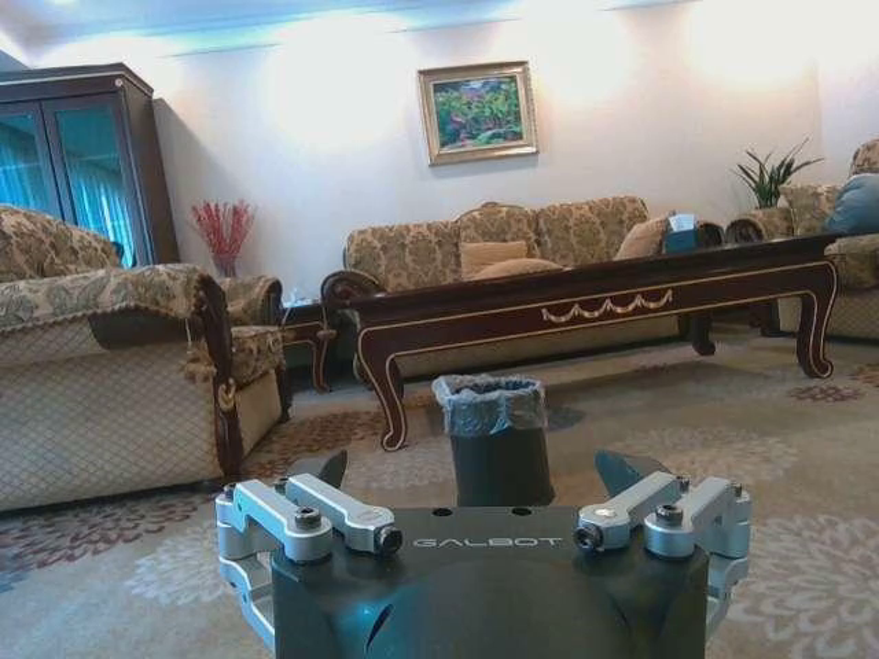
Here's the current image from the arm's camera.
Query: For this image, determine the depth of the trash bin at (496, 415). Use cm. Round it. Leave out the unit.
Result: 113
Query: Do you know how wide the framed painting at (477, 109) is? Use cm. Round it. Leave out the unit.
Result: 79
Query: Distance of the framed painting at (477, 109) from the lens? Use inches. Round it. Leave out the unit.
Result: 151
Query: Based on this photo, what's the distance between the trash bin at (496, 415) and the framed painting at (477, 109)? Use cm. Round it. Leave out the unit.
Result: 324
